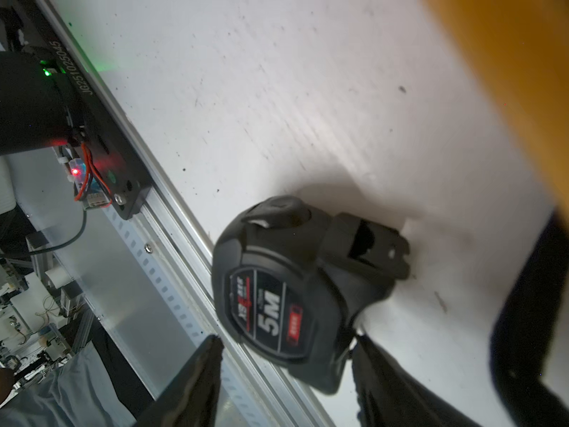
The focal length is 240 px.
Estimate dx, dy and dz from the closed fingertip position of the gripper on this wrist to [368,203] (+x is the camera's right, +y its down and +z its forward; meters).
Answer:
(0.034, -0.054, 0.002)

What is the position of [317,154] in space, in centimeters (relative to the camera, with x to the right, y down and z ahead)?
(1.4, -2.3, 10.2)

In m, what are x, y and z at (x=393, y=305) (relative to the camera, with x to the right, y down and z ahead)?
(0.050, 0.039, 0.110)

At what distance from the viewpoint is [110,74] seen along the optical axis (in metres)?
0.16

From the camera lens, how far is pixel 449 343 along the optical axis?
0.339 feet

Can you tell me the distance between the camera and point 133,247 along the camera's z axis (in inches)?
9.86

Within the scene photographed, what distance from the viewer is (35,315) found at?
0.63 metres

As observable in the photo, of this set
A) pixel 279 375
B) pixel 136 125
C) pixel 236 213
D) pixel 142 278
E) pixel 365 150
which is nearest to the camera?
pixel 365 150

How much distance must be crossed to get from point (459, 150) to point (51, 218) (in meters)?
0.57

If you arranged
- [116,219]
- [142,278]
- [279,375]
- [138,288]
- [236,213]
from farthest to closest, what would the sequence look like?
1. [138,288]
2. [142,278]
3. [116,219]
4. [279,375]
5. [236,213]

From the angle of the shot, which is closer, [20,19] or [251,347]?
[251,347]

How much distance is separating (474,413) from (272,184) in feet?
0.44

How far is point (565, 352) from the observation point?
8.2 centimetres

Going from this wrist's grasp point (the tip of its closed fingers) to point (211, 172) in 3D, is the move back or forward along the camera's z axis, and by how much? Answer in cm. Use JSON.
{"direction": "forward", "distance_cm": 4.7}

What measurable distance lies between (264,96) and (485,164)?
83mm

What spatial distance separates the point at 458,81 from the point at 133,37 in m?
0.16

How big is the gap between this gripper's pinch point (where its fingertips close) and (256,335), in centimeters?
1.4

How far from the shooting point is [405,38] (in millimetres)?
72

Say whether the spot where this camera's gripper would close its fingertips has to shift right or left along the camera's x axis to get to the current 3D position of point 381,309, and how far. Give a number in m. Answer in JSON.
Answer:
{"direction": "right", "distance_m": 0.047}

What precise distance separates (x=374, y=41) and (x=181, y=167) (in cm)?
12.8

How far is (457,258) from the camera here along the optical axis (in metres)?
0.09

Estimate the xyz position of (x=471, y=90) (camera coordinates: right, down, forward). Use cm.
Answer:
(5.4, -3.3, 6.9)

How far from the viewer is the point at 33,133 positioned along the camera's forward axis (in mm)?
168

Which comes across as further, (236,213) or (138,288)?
(138,288)

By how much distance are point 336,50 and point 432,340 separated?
0.387 ft

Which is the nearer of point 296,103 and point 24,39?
point 296,103

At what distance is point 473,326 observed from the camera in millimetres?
95
